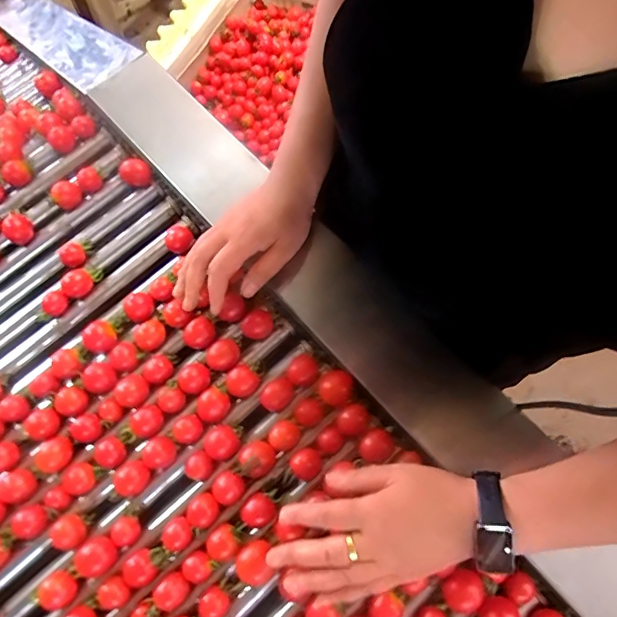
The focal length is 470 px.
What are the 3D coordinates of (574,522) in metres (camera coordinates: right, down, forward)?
(0.181, 0.145, 0.316)

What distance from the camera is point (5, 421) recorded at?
430 millimetres

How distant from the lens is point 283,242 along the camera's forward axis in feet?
1.359

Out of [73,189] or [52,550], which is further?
[73,189]

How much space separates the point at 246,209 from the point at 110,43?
0.339 meters

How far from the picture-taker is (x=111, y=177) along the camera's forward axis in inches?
20.06

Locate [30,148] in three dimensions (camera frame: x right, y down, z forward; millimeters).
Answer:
(-321, -185, 535)

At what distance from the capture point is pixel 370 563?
1.102ft

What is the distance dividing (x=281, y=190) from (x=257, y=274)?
0.078m

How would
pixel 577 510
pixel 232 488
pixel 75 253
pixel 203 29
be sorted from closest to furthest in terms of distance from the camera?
1. pixel 577 510
2. pixel 232 488
3. pixel 75 253
4. pixel 203 29

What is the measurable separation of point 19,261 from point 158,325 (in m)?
0.180

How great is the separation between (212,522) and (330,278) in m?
0.246

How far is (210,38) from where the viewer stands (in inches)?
38.49

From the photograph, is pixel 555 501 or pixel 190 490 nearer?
pixel 555 501

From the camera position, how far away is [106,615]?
1.282 ft

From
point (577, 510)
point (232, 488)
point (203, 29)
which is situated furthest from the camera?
point (203, 29)

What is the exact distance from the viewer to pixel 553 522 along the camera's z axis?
32.0 cm

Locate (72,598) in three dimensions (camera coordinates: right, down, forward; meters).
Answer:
(-0.199, 0.244, 0.389)

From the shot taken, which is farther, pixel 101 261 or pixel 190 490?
pixel 101 261

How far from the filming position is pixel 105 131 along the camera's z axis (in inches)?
20.76

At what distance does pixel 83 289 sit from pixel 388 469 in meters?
0.339

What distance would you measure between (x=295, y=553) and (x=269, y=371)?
0.533 ft

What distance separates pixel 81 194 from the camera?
0.506 metres
